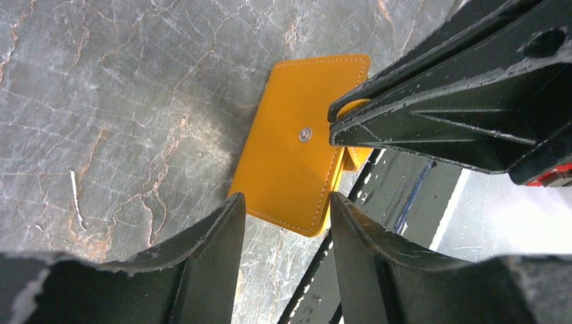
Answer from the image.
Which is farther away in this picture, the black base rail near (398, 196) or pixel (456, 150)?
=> black base rail near (398, 196)
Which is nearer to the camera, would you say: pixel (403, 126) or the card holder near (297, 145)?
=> pixel (403, 126)
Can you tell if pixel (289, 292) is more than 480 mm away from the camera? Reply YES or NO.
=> NO
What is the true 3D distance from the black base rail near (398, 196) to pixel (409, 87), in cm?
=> 19.4
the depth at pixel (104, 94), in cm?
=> 16.5
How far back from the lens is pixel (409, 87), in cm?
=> 10.9
